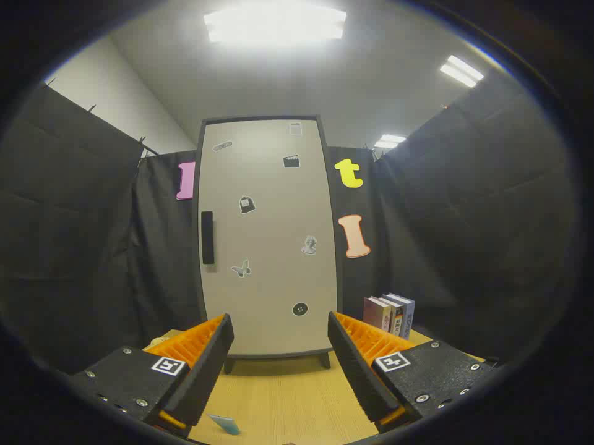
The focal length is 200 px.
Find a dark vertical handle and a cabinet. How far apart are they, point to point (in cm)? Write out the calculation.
Dark vertical handle: pixel (207, 237), depth ≈ 48.7 cm
Cabinet: pixel (266, 235), depth ≈ 51.2 cm
Difference across the image ≈ 14.8 cm
Depth difference = 51.2 − 48.7 = 2.5 cm
Total distance = √(difference across the image² + depth difference²) = √(14.8² + 2.5²) = 15.0 cm
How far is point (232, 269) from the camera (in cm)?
49.7
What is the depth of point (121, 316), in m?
0.837
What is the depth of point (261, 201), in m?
0.518
